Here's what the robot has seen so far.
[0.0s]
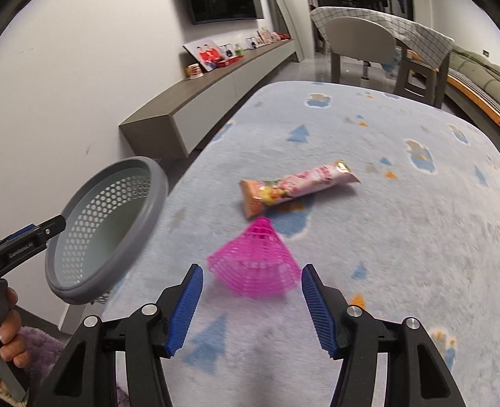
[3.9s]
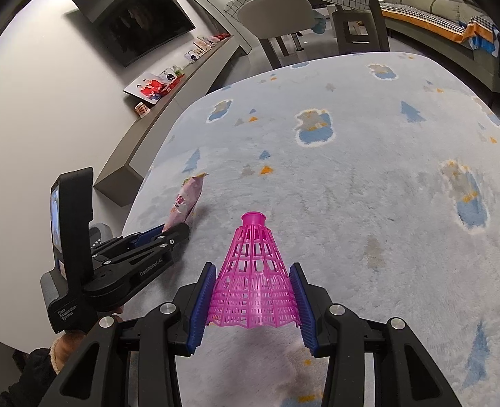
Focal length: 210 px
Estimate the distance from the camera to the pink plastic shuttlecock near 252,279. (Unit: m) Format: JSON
{"value_m": 0.098}

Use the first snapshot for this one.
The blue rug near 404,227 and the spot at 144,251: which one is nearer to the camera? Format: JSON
{"value": "blue rug near 404,227"}

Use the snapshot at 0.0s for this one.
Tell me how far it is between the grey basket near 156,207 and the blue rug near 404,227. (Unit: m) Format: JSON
{"value_m": 0.282}

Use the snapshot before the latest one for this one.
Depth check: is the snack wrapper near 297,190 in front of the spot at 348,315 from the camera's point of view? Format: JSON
{"value": false}

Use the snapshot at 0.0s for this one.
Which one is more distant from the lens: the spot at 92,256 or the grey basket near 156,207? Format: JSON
{"value": "spot at 92,256"}

